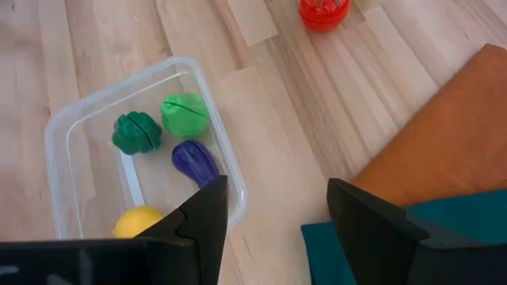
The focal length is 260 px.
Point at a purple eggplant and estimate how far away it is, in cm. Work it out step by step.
Location: (192, 158)
Opposite edges: (184, 173), (207, 150)
Size in pixels = sqrt((207 - 184)**2 + (173 - 150)**2) = 33 px
Actual size ~ 3.2 cm
Depth = focal length * actual size / size in pixels = 260 * 3.2 / 33 = 25.2 cm
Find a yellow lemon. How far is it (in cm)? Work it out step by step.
Location: (141, 217)
Opposite edges: (114, 234), (154, 208)
Size in pixels = sqrt((154 - 114)**2 + (234 - 208)**2) = 48 px
Actual size ~ 4.3 cm
Depth = focal length * actual size / size in pixels = 260 * 4.3 / 48 = 23.3 cm
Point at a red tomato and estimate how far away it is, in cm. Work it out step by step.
Location: (322, 13)
Opposite edges: (300, 15), (345, 15)
Size in pixels = 345 - 300 = 45 px
Actual size ~ 4.8 cm
Depth = focal length * actual size / size in pixels = 260 * 4.8 / 45 = 27.7 cm
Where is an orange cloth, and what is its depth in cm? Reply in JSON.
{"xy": [442, 159], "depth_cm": 23.7}
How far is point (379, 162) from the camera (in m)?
0.245
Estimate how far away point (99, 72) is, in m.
0.347
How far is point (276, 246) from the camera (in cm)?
25.2
